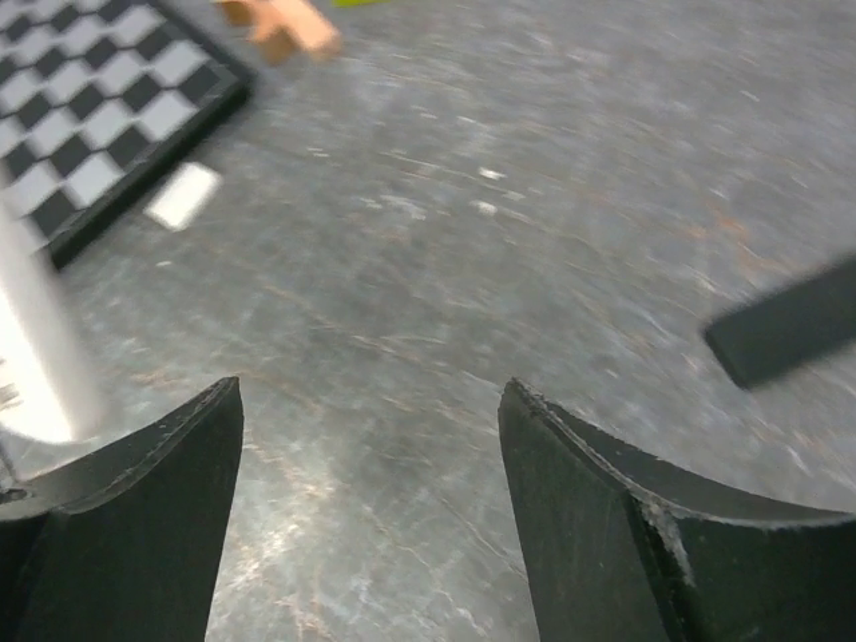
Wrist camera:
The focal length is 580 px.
<question>Range to the white plug block? (in cm)</question>
<answer>41.5</answer>
<question>What would the white plug block measure tip to tip? (in cm)</question>
<answer>5.2</answer>
